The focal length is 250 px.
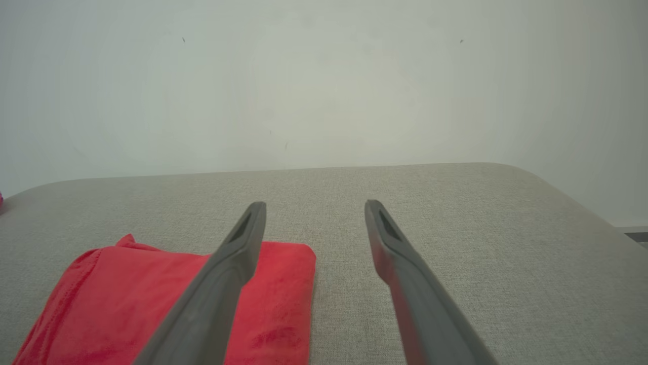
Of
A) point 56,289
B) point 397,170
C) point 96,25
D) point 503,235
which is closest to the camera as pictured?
point 56,289

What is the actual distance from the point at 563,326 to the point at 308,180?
13.31 inches

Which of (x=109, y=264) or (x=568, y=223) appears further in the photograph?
(x=568, y=223)

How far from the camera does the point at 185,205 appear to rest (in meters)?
0.36

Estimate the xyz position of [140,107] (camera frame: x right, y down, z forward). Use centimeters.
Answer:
(-44.7, -22.8, 59.1)

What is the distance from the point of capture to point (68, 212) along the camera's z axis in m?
0.37

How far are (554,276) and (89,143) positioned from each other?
3.168ft

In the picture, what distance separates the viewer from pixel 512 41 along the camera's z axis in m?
0.48

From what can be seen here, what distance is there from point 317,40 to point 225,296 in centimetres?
56.4

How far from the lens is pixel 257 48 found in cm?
52.1

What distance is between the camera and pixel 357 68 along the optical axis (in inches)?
20.75

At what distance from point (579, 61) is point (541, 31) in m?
0.11

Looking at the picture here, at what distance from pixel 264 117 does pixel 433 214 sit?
17.66 inches

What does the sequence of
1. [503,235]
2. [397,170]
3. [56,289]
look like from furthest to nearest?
[397,170], [503,235], [56,289]

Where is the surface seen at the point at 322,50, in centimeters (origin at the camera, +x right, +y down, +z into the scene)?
(-0.5, -31.4, 51.5)

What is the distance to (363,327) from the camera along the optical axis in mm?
192

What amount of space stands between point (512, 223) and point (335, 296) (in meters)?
0.23

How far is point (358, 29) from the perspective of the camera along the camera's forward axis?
1.623ft

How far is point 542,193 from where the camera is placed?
1.149 ft

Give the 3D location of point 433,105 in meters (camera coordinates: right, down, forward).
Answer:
(0.242, -0.213, 0.550)

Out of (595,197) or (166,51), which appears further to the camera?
(595,197)

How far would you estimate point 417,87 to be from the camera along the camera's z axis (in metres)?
0.54

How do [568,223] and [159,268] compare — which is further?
[568,223]
